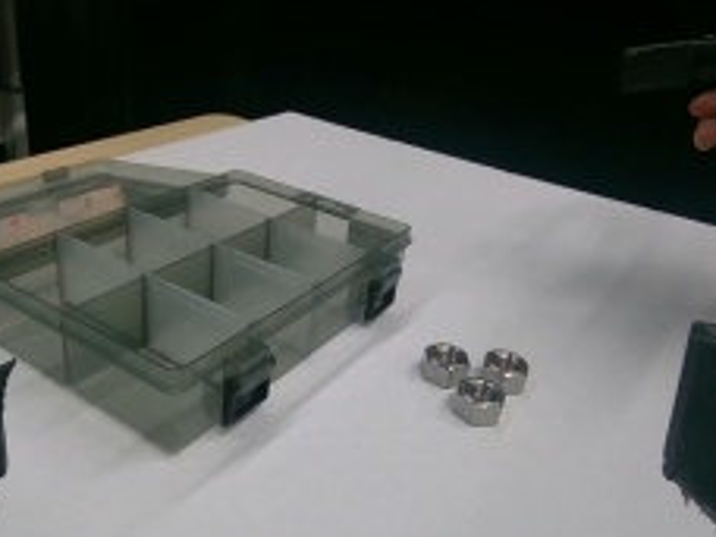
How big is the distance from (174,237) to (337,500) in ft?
0.557

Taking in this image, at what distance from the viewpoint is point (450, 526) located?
0.254m

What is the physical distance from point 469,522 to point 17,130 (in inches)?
75.45

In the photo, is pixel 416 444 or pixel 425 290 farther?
pixel 425 290

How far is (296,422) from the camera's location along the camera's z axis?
292mm

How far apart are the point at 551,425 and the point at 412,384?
2.53 inches

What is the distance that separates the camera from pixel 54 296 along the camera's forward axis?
1.114 ft

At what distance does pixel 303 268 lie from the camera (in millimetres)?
379

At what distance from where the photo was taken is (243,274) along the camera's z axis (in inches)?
13.26

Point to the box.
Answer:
(196, 299)

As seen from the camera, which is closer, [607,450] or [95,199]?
[607,450]

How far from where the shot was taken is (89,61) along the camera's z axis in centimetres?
214.3

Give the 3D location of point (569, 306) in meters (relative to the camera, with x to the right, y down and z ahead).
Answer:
(0.126, 0.023, 0.430)

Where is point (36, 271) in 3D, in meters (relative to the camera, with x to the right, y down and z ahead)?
(-0.161, 0.001, 0.324)

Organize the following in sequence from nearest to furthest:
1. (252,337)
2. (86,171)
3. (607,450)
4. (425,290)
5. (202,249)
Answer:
1. (252,337)
2. (607,450)
3. (202,249)
4. (425,290)
5. (86,171)

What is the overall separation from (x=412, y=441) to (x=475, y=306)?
0.446 feet

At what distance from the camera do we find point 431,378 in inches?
13.12

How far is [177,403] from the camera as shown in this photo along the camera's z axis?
0.250m
